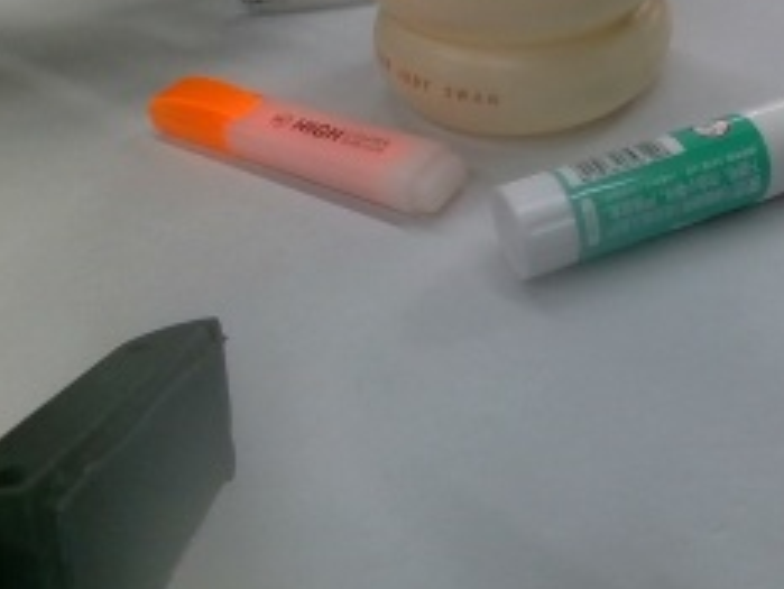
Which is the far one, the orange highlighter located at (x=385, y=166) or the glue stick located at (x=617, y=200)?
the orange highlighter
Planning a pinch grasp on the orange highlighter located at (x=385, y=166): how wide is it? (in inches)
approx. 0.9 in
